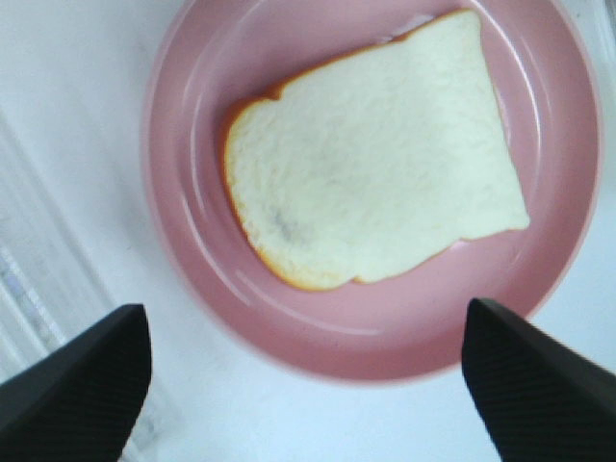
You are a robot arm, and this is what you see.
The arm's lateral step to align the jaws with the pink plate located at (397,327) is 0.05 m right.
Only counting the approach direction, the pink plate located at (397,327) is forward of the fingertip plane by 0.10 m.
